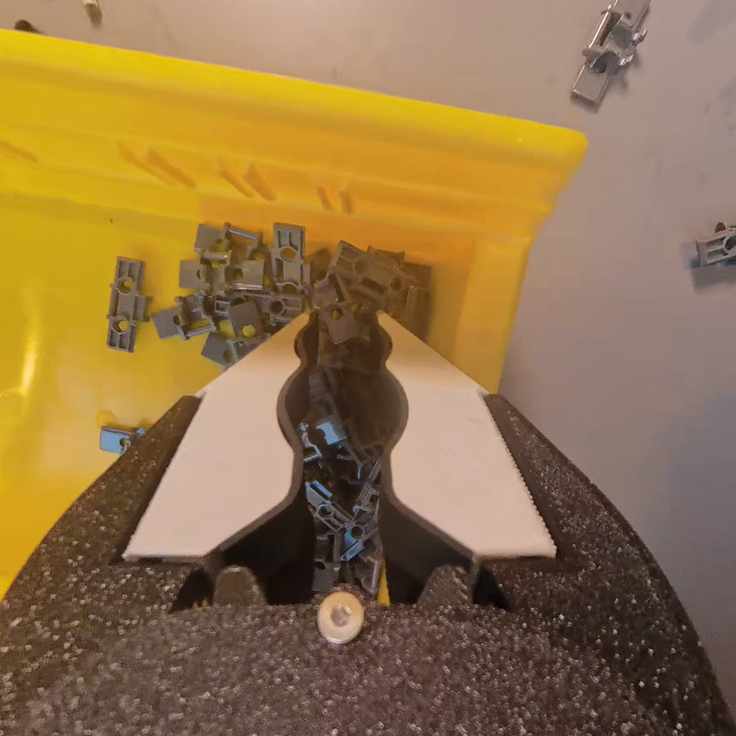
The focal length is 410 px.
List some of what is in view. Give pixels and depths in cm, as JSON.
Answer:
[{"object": "yellow bin", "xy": [234, 108], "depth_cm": 7.0}]

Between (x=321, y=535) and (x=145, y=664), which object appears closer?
(x=145, y=664)

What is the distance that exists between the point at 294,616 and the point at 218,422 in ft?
0.150

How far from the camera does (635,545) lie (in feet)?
0.221

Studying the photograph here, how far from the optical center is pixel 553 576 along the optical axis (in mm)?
63

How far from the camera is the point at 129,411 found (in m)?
0.179

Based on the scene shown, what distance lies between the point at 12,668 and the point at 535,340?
176 mm

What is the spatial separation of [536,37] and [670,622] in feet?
0.604

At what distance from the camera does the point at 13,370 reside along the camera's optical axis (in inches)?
6.86

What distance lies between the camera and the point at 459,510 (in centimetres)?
7.1

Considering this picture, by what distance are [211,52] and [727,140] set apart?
200 millimetres

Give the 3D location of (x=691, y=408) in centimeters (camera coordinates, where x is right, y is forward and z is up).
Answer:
(13.7, 18.1, -1.7)

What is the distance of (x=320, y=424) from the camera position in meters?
0.167

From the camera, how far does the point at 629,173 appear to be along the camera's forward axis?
0.161 meters

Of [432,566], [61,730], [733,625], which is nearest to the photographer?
[61,730]

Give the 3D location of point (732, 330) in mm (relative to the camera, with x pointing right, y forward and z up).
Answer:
(148, 174, 15)

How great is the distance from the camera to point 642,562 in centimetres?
6.5

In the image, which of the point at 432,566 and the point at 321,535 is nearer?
the point at 432,566
